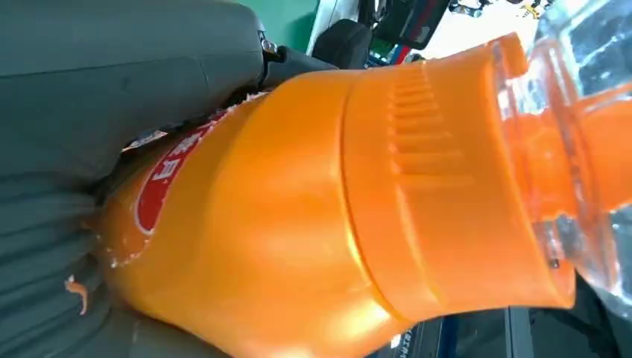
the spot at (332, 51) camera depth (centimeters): 83.4
